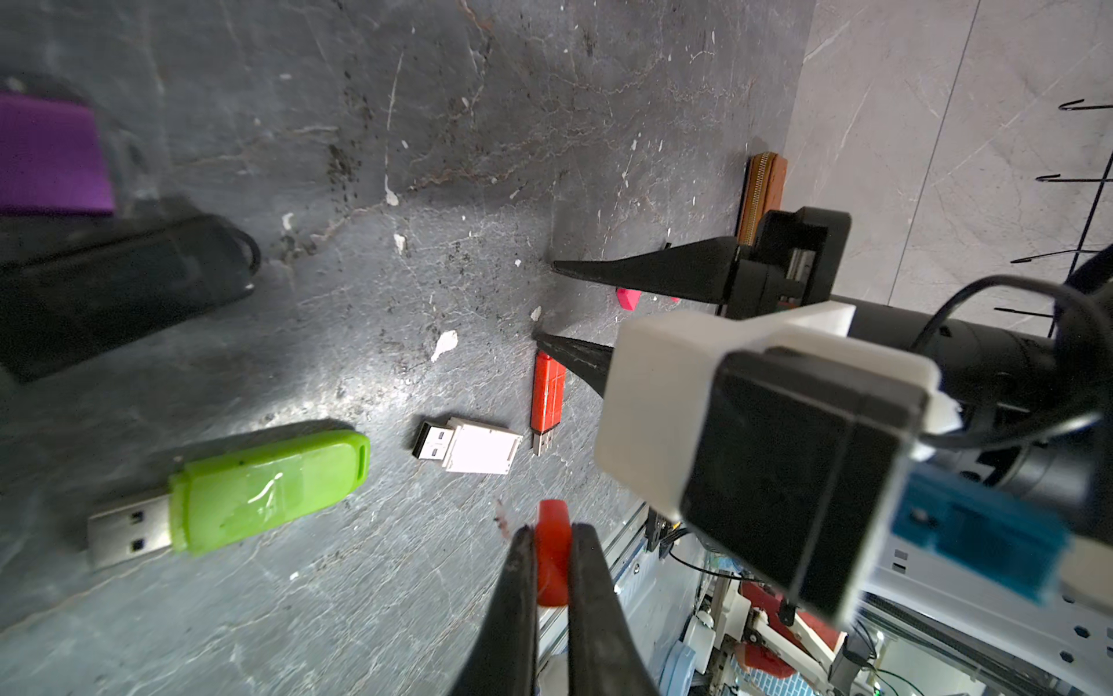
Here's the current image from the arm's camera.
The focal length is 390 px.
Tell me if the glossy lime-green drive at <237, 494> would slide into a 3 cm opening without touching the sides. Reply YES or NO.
YES.
